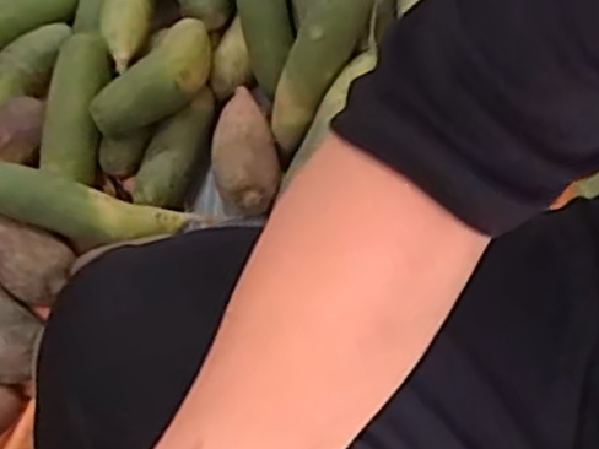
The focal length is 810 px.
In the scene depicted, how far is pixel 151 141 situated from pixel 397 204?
689mm

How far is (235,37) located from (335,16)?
150mm

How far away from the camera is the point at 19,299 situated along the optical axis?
84.8cm

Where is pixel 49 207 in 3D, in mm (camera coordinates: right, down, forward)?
(-246, -13, 850)

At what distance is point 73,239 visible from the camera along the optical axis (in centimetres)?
86.2

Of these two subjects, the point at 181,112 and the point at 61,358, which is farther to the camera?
the point at 181,112

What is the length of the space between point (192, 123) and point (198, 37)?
0.316 ft

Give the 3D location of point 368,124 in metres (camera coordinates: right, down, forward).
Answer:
(0.025, -0.034, 0.292)

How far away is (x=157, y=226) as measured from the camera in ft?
2.866

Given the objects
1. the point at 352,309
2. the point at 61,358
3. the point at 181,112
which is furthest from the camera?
the point at 181,112

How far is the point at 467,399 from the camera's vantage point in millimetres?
417

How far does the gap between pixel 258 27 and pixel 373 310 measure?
751 mm

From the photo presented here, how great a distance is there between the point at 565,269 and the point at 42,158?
25.33 inches

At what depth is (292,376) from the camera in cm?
25.1

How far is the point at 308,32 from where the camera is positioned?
886mm

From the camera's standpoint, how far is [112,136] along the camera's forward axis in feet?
2.968

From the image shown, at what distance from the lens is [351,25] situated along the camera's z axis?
2.881ft

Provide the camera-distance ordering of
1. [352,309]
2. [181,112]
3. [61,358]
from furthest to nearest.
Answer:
[181,112]
[61,358]
[352,309]

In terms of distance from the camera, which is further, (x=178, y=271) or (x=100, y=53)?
(x=100, y=53)

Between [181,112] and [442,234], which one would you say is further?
[181,112]

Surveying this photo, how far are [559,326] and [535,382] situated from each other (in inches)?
1.27

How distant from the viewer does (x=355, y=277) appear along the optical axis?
0.265m

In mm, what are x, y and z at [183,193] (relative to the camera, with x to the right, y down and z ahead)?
(-124, -31, 918)
